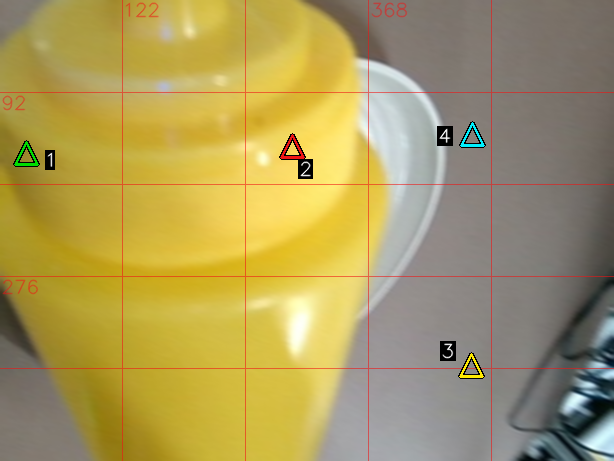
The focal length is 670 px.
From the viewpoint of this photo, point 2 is 8.8 cm away.
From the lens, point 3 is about 65.8 cm away.
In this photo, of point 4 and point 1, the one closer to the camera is point 1.
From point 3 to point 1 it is 62.5 cm.
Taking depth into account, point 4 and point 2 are 31.1 cm apart.
